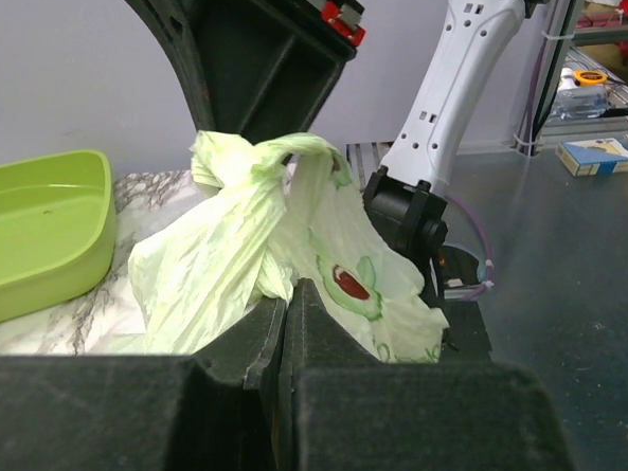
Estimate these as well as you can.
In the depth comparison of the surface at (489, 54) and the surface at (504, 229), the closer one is the surface at (489, 54).
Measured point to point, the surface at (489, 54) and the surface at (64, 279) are 52.4 cm apart.
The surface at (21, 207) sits 67.1 cm from the camera.
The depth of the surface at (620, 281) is 49.4 cm.
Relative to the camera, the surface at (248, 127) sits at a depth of 17.2 cm.
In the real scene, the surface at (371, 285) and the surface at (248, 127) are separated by 9.6 cm, point to point.
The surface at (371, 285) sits 20.8 cm from the camera.
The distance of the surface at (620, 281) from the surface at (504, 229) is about 14.5 cm.
